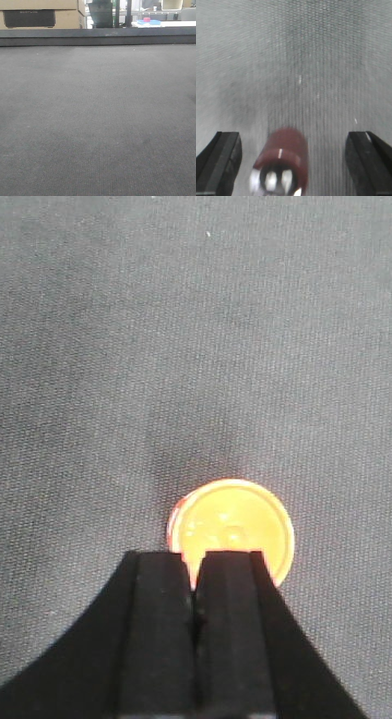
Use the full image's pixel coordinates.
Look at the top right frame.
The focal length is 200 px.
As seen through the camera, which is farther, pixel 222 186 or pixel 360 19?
pixel 360 19

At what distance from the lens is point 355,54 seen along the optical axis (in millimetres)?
134

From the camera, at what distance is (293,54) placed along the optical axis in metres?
0.135

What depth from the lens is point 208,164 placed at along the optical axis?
8.8 cm

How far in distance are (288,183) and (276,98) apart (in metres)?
0.056

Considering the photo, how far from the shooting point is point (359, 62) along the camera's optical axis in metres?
0.135

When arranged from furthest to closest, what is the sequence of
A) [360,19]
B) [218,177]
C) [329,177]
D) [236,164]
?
1. [329,177]
2. [360,19]
3. [236,164]
4. [218,177]

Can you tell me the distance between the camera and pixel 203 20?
0.135m

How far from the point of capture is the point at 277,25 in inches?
5.22

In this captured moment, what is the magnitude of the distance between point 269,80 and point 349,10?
0.069 metres

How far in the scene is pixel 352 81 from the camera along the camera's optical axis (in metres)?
0.138

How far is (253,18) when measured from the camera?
0.133 meters

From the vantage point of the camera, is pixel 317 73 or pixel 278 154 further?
pixel 317 73

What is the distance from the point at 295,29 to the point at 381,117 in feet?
0.276

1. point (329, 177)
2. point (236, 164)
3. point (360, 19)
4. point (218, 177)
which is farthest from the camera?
point (329, 177)

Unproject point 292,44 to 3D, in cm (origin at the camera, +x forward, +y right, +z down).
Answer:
(13.4, -0.1, -3.6)

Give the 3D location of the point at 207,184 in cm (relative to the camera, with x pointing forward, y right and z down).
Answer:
(7.6, -3.2, 3.2)

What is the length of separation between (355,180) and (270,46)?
0.094 meters

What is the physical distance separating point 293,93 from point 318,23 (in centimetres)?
4.9

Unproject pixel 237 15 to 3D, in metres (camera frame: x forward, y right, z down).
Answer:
(0.133, -0.037, -0.055)

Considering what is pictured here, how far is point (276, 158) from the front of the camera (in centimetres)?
11.0

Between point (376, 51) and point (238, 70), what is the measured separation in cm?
9.3

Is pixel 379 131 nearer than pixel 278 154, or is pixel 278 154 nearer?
pixel 278 154
